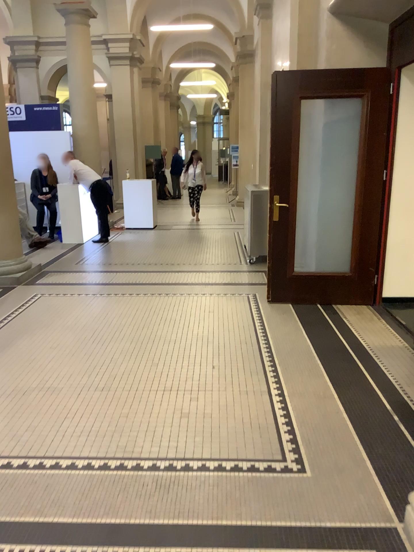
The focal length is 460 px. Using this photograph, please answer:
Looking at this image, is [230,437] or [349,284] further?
[349,284]

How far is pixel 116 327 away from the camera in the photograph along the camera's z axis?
13.0 feet

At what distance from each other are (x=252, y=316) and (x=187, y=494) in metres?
2.31

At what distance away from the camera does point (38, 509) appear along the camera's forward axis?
1.94 m

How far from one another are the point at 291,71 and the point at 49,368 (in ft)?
11.0

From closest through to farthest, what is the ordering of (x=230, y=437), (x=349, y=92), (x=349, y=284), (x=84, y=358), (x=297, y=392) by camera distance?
(x=230, y=437)
(x=297, y=392)
(x=84, y=358)
(x=349, y=92)
(x=349, y=284)

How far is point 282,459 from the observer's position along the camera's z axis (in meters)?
2.25

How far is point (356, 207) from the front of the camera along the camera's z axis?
4.48m

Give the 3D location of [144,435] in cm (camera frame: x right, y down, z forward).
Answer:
(-33, 88, 244)

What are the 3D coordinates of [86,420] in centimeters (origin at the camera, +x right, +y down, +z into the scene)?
(-68, 85, 258)

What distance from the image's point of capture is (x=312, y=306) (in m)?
4.45

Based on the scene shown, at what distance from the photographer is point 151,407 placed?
270cm

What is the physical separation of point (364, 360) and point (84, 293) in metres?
2.95

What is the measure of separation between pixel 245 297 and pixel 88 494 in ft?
9.72

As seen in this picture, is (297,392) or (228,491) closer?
(228,491)

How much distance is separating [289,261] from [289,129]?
4.07 feet

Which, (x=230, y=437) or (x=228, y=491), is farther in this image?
(x=230, y=437)

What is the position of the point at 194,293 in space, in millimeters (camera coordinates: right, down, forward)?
(-130, 251, 4934)

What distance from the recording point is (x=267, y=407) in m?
2.69

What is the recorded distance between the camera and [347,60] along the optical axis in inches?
166

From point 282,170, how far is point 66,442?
2.99 metres

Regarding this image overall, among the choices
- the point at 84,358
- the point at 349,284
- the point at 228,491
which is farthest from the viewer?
the point at 349,284

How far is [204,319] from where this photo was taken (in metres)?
4.16
